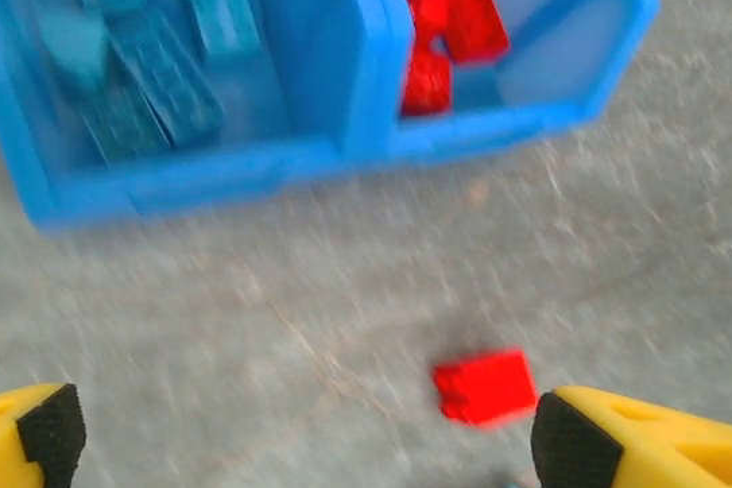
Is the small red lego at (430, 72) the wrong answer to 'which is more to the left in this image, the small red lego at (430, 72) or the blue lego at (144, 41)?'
yes
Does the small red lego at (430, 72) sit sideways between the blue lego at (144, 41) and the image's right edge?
yes
